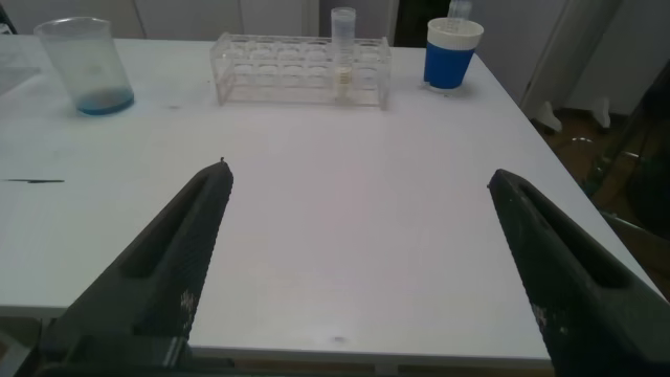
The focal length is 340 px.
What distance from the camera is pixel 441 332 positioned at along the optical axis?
24.5 cm

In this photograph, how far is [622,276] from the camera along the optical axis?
75 mm

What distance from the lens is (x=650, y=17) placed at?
1494 millimetres

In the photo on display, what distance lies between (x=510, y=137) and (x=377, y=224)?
0.237 meters

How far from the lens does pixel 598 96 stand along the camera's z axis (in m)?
1.751

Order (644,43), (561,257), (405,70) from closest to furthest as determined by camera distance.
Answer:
(561,257) < (405,70) < (644,43)

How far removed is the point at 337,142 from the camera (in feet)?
1.364

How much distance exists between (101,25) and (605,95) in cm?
217.5

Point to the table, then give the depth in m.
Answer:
[345,251], 0.295 m

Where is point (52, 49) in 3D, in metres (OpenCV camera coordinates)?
(-0.323, -0.164, 0.389)

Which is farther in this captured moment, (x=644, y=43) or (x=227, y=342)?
(x=644, y=43)

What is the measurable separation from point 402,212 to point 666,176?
1.419 m

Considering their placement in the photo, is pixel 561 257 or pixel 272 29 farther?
pixel 272 29

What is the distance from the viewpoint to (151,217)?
32.0 cm

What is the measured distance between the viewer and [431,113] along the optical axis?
0.472 m

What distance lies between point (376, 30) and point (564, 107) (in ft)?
4.199

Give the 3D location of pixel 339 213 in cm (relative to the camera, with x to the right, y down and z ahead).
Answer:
(0.7, 2.1, 32.9)

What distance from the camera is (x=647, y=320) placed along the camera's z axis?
0.215 feet
